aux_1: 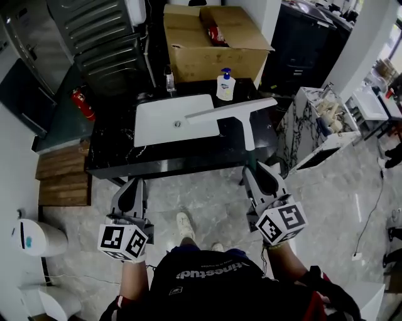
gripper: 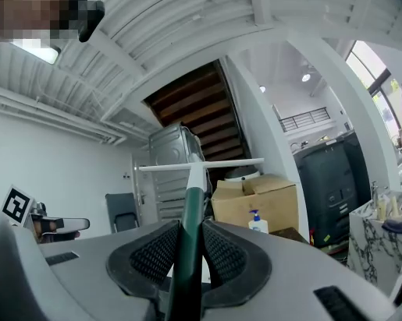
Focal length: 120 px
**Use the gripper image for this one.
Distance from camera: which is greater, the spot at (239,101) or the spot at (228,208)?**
the spot at (239,101)

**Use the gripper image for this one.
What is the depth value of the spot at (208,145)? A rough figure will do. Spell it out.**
two hundred forty-four centimetres

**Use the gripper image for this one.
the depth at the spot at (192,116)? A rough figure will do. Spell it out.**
one hundred ninety-one centimetres

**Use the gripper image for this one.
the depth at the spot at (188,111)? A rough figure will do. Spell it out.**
one hundred eighty-seven centimetres

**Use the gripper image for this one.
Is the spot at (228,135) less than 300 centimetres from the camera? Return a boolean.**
true

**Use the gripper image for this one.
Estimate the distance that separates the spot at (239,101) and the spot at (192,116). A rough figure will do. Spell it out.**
eighty-one centimetres

